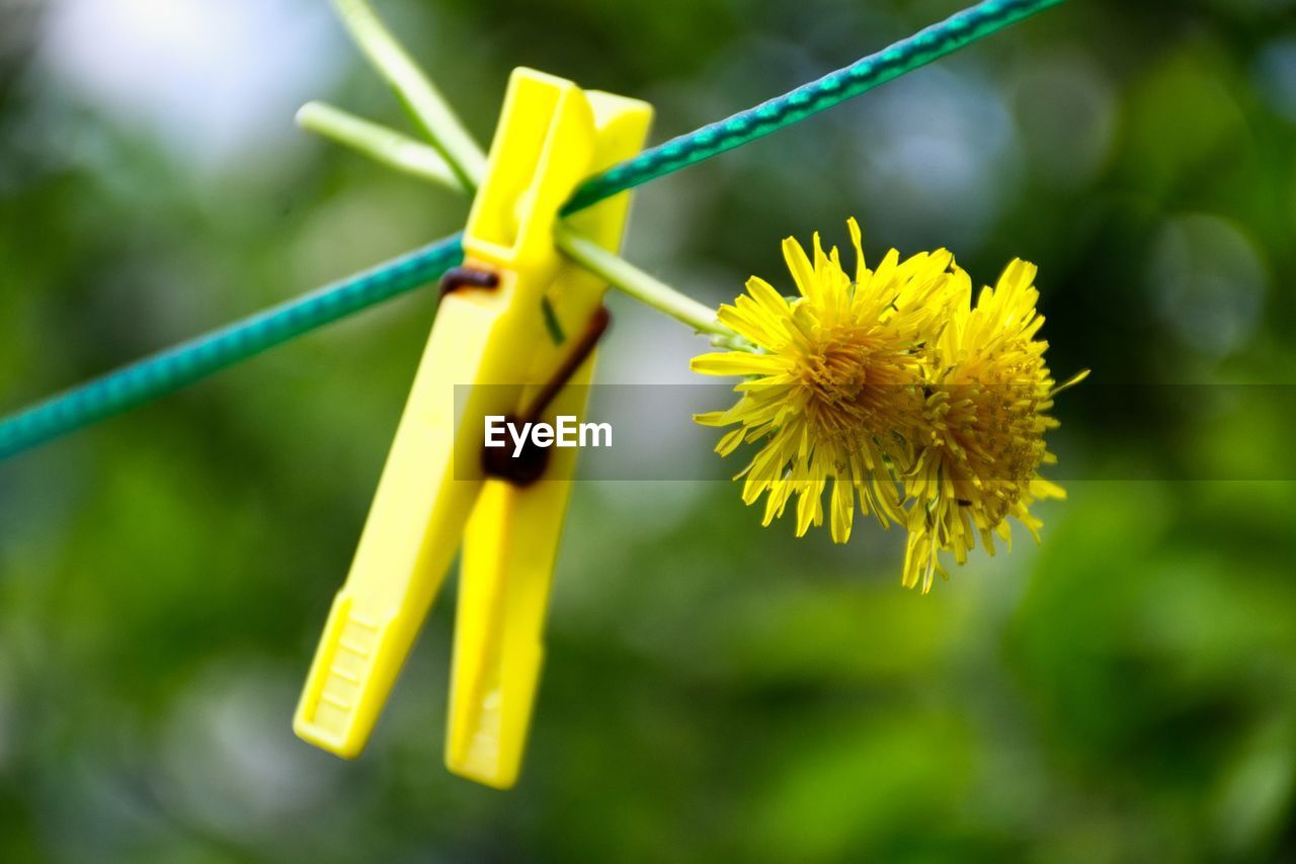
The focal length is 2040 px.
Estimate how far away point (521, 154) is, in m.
0.221
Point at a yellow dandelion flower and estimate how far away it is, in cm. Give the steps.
Location: (981, 429)
Edges: (924, 592), (1021, 260)
Span in pixels = sqrt((1021 - 924)^2 + (592 - 260)^2) = 346 px
Real span ≈ 3.4 cm
Distance = focal length * real span / span in pixels = 2040 * 3.4 / 346 = 20.0 cm
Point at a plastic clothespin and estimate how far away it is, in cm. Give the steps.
Location: (450, 442)
Edges: (356, 753), (574, 84)
Span in pixels = sqrt((574 - 356)^2 + (753 - 84)^2) = 704 px
Real span ≈ 7.5 cm
Distance = focal length * real span / span in pixels = 2040 * 7.5 / 704 = 21.7 cm
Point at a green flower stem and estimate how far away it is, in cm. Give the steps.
Location: (643, 286)
Edges: (554, 234), (740, 341)
Span in pixels = sqrt((740 - 554)^2 + (341 - 234)^2) = 215 px
Real span ≈ 2.2 cm
Distance = focal length * real span / span in pixels = 2040 * 2.2 / 215 = 20.9 cm
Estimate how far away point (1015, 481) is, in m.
0.202
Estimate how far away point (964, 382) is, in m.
0.198
